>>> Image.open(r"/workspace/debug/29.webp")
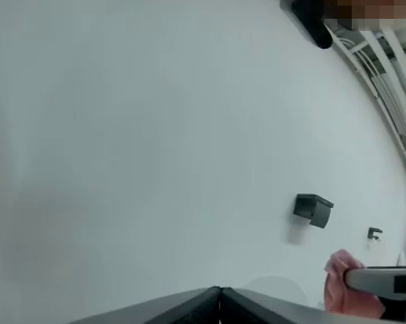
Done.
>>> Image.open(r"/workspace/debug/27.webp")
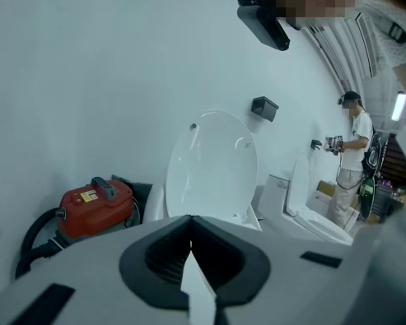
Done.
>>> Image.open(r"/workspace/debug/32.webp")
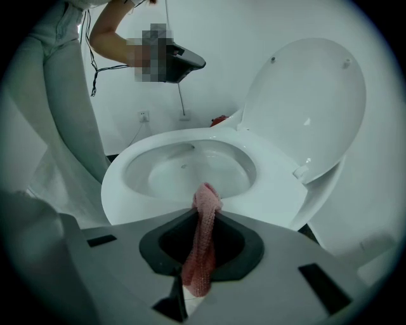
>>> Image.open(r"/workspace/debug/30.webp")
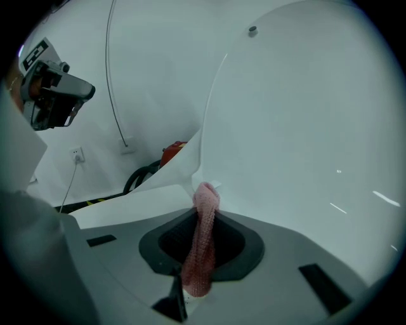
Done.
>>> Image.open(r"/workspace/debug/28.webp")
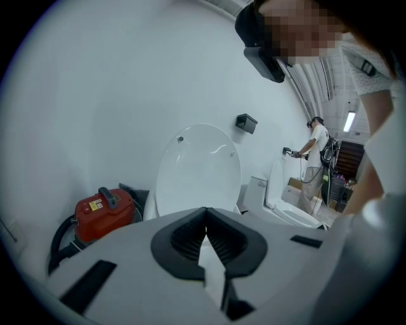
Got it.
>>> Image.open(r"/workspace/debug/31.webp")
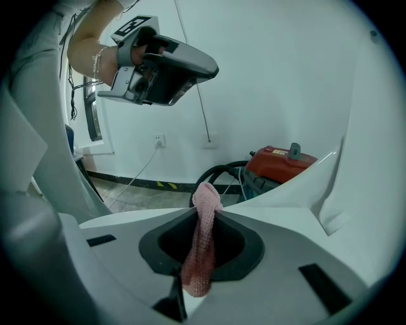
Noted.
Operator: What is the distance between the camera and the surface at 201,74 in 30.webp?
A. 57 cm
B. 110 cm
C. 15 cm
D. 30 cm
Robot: A.
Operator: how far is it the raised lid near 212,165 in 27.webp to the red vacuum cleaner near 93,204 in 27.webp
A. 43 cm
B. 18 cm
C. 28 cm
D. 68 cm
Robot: A.
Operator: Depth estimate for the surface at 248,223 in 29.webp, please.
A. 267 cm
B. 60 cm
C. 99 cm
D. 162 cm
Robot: B.
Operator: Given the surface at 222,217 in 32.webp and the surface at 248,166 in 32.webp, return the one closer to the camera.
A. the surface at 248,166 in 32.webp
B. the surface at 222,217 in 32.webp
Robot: B.
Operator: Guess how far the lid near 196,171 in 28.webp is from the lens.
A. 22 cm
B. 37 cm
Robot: B.
